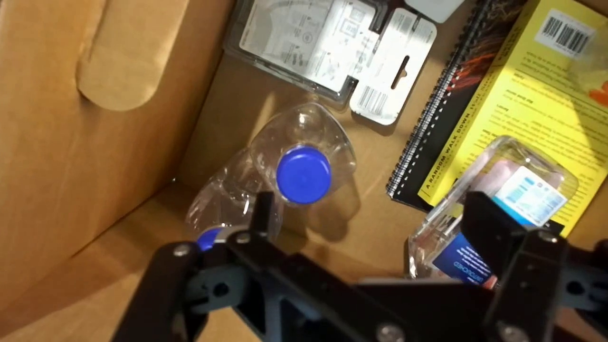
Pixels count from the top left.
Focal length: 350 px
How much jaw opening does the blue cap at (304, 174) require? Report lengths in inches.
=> Maybe 1.2 inches.
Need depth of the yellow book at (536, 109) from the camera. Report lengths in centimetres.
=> It's about 31.1 centimetres away.
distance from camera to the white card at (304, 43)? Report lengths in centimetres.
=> About 32.1 centimetres.
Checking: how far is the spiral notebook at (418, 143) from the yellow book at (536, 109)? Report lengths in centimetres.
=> I get 10.5 centimetres.
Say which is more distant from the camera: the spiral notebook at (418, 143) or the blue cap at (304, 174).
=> The spiral notebook is further.
